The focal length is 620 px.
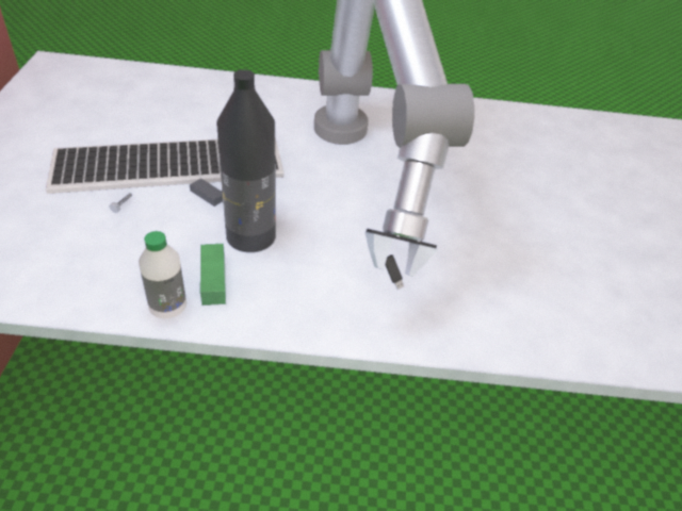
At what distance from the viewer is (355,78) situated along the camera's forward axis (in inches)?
48.61

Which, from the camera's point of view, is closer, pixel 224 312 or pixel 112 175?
pixel 224 312

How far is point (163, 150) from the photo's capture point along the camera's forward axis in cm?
124.0

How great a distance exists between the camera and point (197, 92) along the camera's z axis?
1438 millimetres

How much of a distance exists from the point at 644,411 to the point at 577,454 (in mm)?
261

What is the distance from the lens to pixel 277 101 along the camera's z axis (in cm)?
143.3

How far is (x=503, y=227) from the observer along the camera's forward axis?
1.170 metres

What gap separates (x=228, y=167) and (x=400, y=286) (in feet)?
1.047

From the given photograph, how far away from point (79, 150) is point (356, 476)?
0.957 metres

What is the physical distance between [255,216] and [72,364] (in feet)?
3.082

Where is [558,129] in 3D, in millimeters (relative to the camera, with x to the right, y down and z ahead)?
(504, -292, 1433)

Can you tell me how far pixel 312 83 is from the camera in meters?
1.503

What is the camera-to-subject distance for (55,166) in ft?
3.873

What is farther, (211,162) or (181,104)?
(181,104)

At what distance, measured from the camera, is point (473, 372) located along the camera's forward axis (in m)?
0.931

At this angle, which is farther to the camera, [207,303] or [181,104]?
[181,104]

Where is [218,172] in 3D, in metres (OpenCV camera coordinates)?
(-0.234, -0.159, 1.203)
